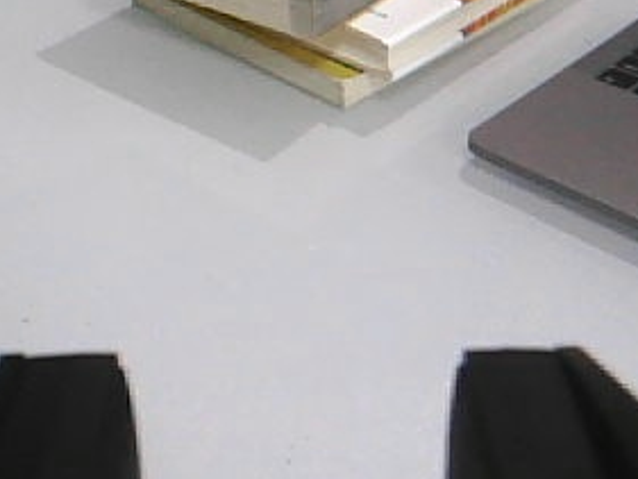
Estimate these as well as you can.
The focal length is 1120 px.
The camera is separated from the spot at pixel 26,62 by 0.54 metres.
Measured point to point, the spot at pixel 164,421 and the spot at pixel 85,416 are 0.27 metres apart.
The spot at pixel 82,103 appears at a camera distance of 0.51 metres.
